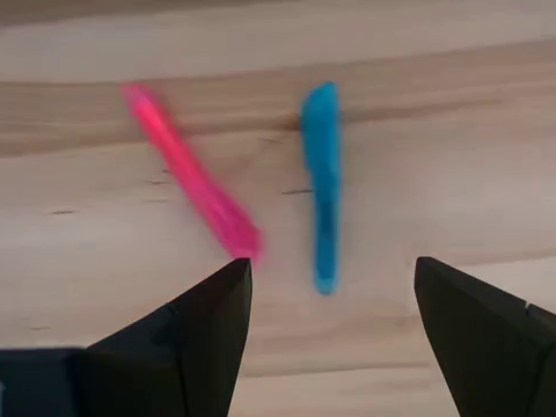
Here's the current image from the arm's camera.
Depth to the spot at (505, 121), please. Round it. 0.15 m.
Please report the distance between the lens and the spot at (234, 50). Round it. 0.15 m.
What's the z-distance of the spot at (361, 68) from the camera? Round it. 0.15 m.
Looking at this photo, what's the depth of the spot at (322, 248)? Round it. 0.16 m.
Taking 0.2 m as the threshold, is the spot at (258, 130) beyond it from the camera? Write 1 for yes and 0 for no. 0
The spot at (466, 174) closer than 0.3 m to the lens? Write 1 for yes and 0 for no. 1
Please determine how far apart the spot at (234, 50) and the spot at (505, 121) are. Round it. 0.12 m.
How far into the scene is the spot at (320, 175), counting from the camera? Round it. 0.15 m.
